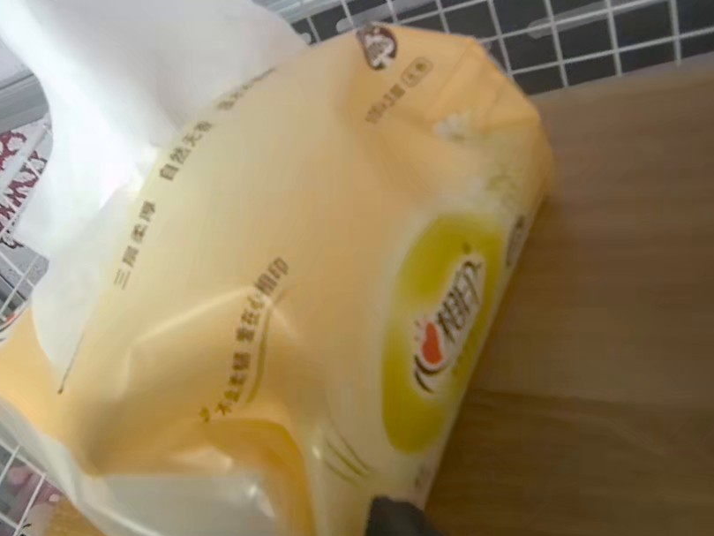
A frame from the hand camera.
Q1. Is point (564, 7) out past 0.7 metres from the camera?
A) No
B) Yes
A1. A) No

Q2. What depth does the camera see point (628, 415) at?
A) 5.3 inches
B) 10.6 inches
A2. A) 5.3 inches

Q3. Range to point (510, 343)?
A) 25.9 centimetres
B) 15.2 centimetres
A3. B) 15.2 centimetres

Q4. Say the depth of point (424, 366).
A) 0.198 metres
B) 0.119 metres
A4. B) 0.119 metres

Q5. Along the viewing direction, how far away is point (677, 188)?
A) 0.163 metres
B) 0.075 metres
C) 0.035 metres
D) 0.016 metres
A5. A) 0.163 metres

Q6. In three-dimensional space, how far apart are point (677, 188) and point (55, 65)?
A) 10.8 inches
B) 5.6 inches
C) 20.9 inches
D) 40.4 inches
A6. B) 5.6 inches

